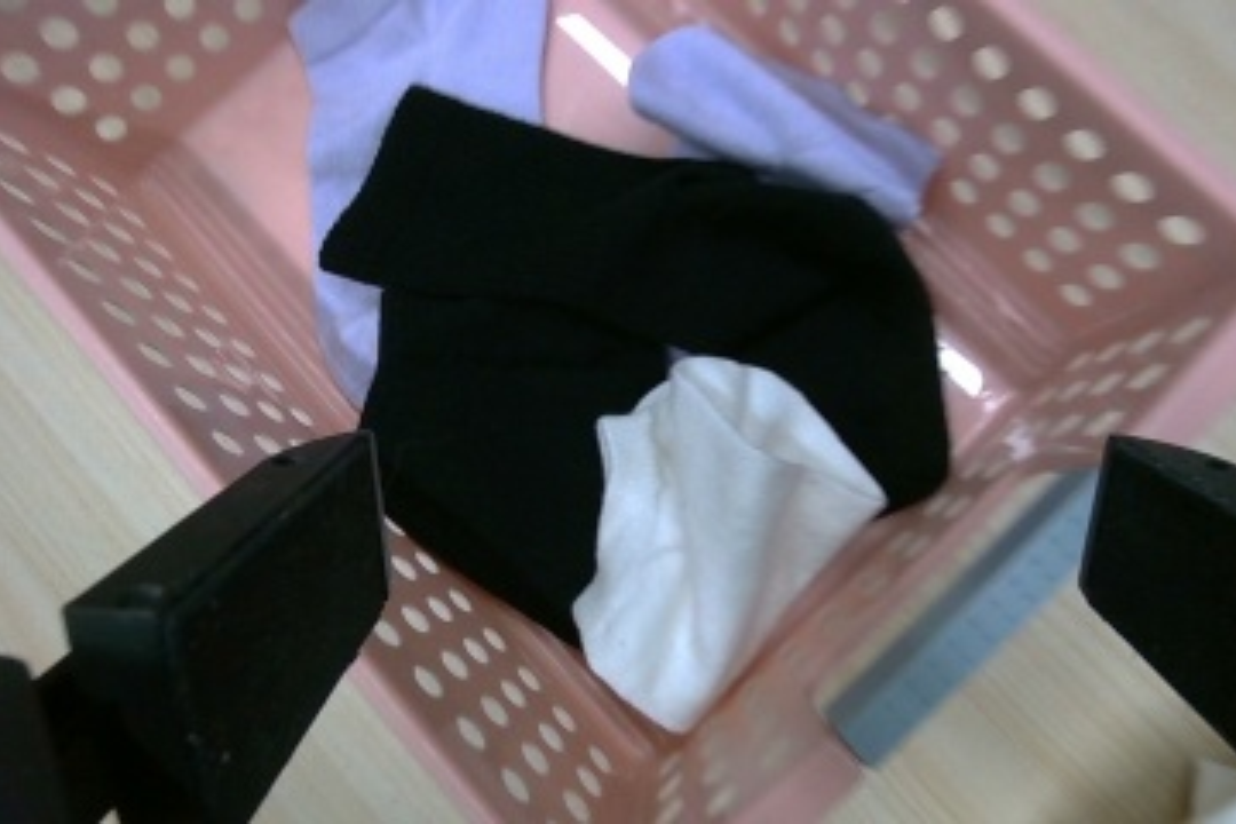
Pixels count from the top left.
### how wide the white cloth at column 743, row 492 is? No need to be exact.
About 92 mm

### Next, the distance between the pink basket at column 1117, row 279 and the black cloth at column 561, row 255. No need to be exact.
About 153 mm

